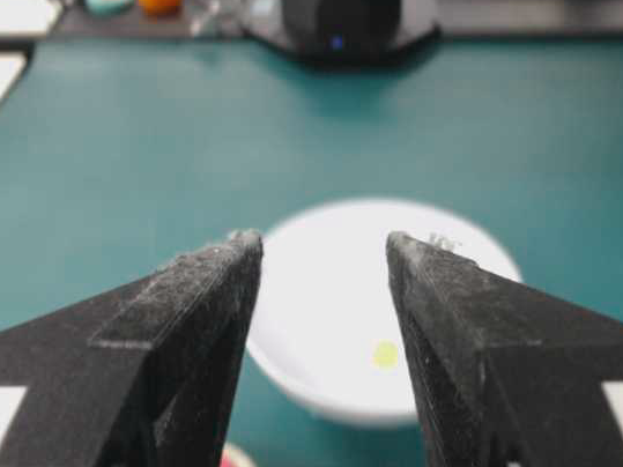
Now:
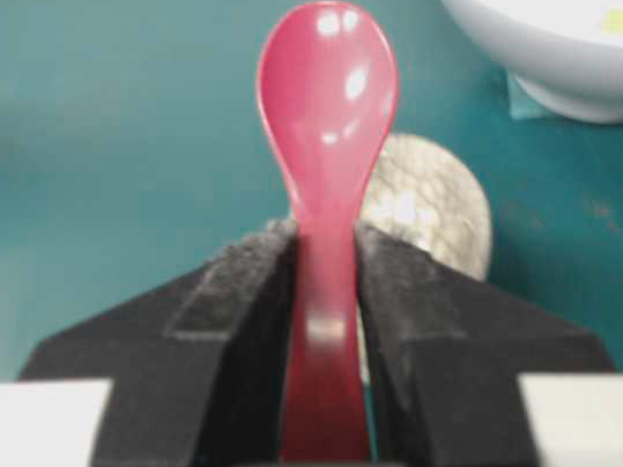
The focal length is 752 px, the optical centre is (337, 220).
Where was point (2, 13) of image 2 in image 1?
out of view
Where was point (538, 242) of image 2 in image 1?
out of view
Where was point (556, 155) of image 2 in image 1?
[340, 451]
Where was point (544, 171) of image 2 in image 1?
[329, 465]
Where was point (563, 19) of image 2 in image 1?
[359, 337]
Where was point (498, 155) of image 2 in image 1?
[299, 451]
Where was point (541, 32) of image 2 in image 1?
[303, 395]
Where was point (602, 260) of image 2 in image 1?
out of view
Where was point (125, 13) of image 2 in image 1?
[43, 313]
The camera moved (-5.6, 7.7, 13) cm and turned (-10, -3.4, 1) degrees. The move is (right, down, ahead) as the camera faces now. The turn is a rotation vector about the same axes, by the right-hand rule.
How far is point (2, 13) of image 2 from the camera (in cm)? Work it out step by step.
Match in image 1: out of view, so can't triangulate
Depth by eye ≈ 36.6 cm
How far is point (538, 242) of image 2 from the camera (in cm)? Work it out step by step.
Match in image 1: out of view, so can't triangulate
Depth by eye ≈ 26.3 cm
